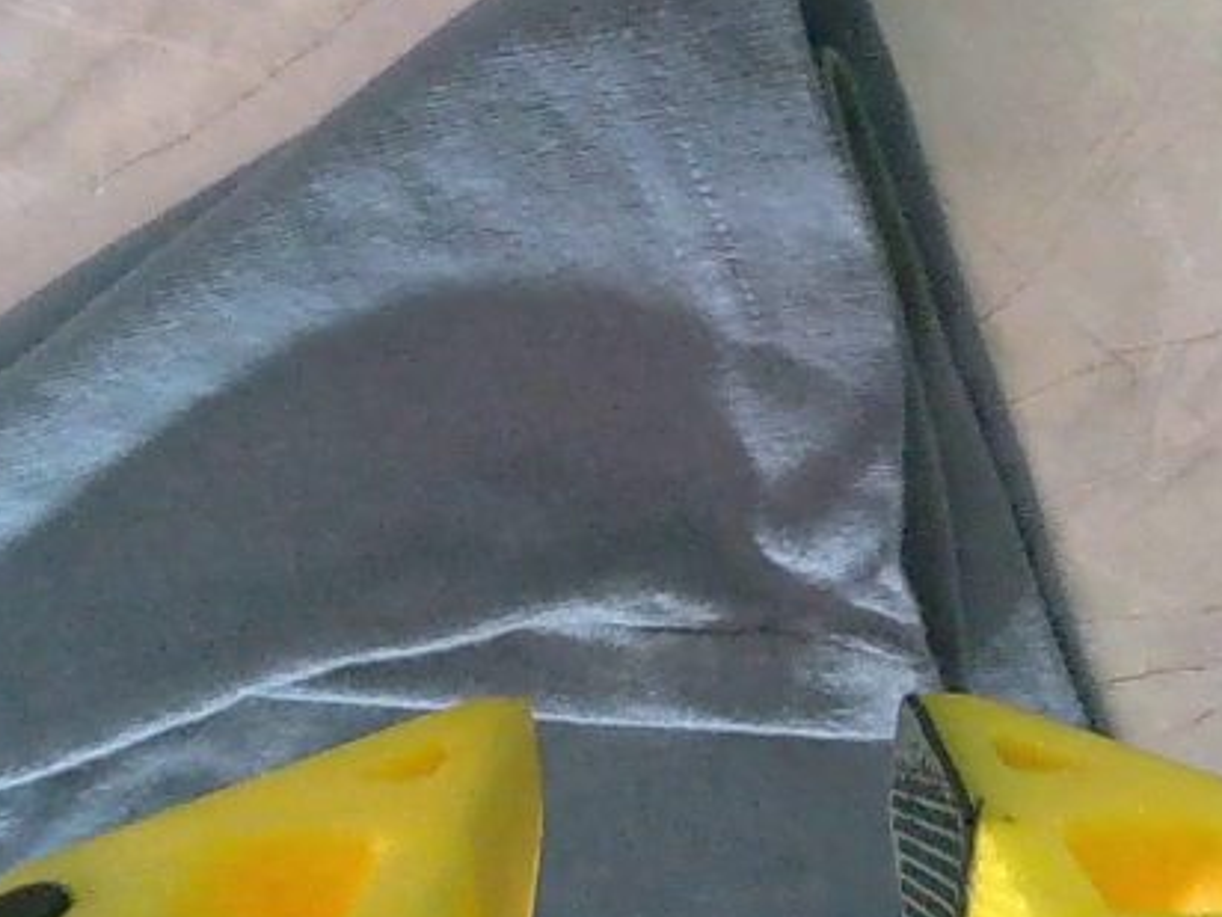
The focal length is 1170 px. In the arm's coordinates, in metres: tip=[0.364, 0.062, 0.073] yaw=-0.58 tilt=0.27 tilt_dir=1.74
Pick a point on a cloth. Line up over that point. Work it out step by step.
Cloth: pixel (565, 381)
Going straight down, the gripper lands at: (793, 496)
Offset right in the picture ~ -0.028 m
Offset up in the picture ~ 0.012 m
Picture right, in the arm's axes = (cos(yaw), sin(yaw)) = (cos(-0.58), sin(-0.58)) = (0.836, -0.548)
Picture up, in the arm's axes = (-sin(yaw), cos(yaw)) = (0.548, 0.836)
Move = offset right * picture right + offset up * picture up = -0.028 * (0.836, -0.548) + 0.012 * (0.548, 0.836) = (-0.017, 0.025) m
Goal = tip + move = (0.364, 0.062) + (-0.017, 0.025) = (0.347, 0.087) m
Length of the move = sqrt((-0.017)**2 + 0.025**2) = 0.030 m
Lined up to begin with (within 0.02 m)? 0.030 >= 0.02, so no
